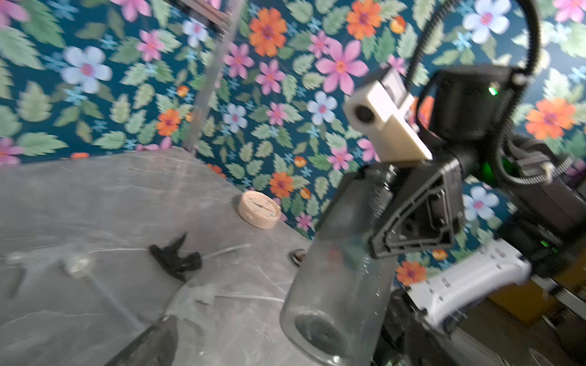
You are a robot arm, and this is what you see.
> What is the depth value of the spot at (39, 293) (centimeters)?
29.9 cm.
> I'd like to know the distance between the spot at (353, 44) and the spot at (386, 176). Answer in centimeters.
That's roughly 58.8 cm.
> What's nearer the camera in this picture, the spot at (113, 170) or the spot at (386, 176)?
The spot at (386, 176) is closer to the camera.
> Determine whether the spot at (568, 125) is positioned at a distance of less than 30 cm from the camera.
no
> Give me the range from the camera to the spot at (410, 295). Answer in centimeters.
Close to 41.6 cm.
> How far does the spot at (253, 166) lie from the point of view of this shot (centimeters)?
Close to 82.7 cm.
